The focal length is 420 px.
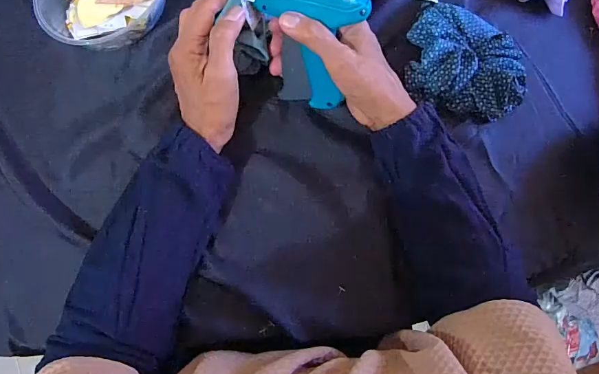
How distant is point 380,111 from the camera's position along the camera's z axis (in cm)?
34.7

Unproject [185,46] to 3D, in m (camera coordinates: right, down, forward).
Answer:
(-0.093, -0.115, 0.324)

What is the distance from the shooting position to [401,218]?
38.6 cm

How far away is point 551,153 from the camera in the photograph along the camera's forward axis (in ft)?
1.39

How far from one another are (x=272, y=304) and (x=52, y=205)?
236 mm

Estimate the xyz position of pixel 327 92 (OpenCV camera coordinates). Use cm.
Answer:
(2.6, -8.5, 37.6)

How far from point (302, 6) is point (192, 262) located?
24.1 cm

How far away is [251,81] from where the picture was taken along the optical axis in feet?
1.29

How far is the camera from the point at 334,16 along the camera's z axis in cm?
32.2

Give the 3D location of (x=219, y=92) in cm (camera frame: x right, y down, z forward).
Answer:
(-6.2, -7.4, 32.2)

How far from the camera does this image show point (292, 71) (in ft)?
1.26

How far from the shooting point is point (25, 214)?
366 millimetres

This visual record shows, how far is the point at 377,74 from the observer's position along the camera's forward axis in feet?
1.09

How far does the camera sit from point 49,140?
376 millimetres
